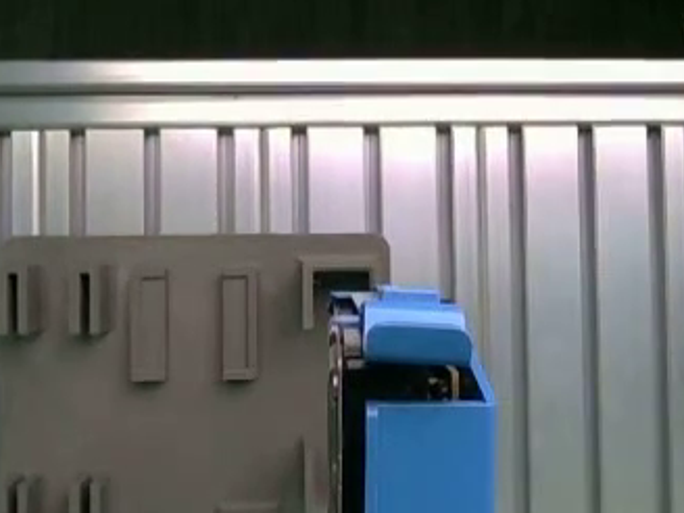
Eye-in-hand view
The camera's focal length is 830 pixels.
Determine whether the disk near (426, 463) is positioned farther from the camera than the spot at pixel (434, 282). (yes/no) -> no
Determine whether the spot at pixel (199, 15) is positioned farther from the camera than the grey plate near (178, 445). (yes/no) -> yes
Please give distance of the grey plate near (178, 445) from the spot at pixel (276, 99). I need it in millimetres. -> 191 millimetres or so.
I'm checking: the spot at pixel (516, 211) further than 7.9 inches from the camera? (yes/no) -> yes
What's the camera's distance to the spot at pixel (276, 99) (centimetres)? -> Estimated at 44.6 centimetres.
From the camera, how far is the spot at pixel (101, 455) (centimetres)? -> It's about 43.5 centimetres away.
